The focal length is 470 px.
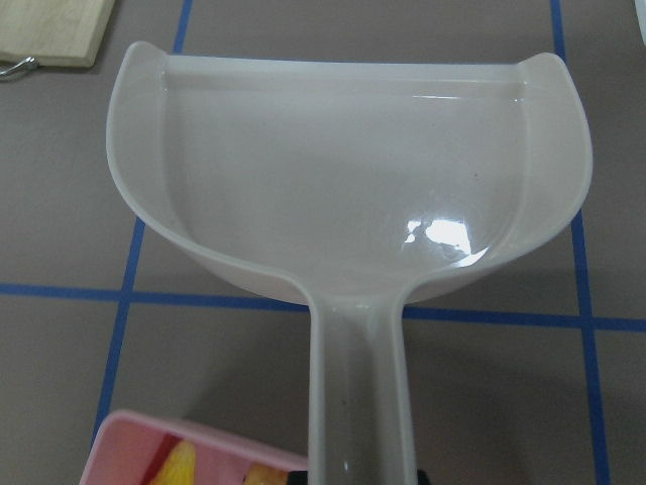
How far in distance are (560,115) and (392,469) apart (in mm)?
189

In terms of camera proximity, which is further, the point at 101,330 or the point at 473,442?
the point at 101,330

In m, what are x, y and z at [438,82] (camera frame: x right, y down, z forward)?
(0.063, -0.089, 0.257)

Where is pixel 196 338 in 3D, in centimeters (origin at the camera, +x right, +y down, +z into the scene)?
(-10.9, 8.1, 40.3)

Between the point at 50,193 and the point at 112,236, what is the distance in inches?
3.24

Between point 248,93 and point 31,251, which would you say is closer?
point 248,93

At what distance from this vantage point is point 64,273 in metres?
0.43

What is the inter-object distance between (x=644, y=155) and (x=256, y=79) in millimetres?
374

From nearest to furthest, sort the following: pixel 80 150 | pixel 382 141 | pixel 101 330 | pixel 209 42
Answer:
pixel 382 141 → pixel 101 330 → pixel 80 150 → pixel 209 42

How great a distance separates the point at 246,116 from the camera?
0.26m

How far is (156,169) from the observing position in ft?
0.75

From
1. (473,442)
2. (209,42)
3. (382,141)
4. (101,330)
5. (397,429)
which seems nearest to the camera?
(397,429)

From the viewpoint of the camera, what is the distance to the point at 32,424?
0.39m

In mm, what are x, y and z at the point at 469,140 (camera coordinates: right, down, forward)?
(79, -55, 251)

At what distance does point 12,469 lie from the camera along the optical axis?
37.9 centimetres

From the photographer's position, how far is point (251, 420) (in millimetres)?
380

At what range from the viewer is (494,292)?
40.0 cm

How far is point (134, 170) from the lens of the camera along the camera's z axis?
0.688 ft

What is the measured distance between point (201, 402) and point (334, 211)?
0.23 meters

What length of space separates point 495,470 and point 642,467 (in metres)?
0.11

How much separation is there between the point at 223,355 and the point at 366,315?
0.27 metres

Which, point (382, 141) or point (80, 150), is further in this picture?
point (80, 150)

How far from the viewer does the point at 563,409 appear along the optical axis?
36.8 centimetres
